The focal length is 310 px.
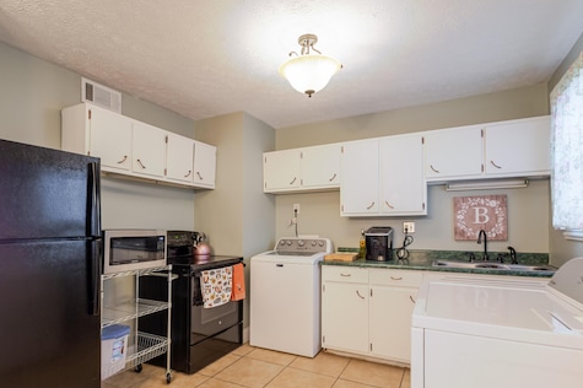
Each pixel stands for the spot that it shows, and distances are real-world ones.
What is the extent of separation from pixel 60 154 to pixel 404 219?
2.94m

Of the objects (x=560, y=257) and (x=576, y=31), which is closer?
(x=576, y=31)

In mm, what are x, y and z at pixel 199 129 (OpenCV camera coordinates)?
(-1078, -736, 3669)

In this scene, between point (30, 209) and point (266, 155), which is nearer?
point (30, 209)

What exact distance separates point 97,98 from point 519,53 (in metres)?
3.28

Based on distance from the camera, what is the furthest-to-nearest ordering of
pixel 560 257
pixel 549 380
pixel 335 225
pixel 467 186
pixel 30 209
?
pixel 335 225
pixel 467 186
pixel 560 257
pixel 30 209
pixel 549 380

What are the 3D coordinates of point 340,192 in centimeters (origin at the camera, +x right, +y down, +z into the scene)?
(51, -1, 334)

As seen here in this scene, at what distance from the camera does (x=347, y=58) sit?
2396mm

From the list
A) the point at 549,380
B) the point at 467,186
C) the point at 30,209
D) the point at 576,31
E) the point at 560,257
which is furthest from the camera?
the point at 467,186

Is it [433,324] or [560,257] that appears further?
[560,257]

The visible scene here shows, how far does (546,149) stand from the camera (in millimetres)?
2607

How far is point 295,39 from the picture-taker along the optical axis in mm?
2142

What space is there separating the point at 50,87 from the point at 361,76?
2403 mm

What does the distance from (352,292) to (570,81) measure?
2166mm

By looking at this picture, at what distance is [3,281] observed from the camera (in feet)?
4.57

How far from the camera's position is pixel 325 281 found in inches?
119

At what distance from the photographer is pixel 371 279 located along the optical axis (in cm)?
283

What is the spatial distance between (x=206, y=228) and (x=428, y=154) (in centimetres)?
242

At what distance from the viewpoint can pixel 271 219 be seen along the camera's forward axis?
3.83m

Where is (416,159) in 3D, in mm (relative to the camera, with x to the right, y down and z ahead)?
(1167, -316, 3001)

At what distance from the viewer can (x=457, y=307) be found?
4.12ft

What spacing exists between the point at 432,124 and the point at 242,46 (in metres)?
2.08

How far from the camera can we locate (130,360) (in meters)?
2.20
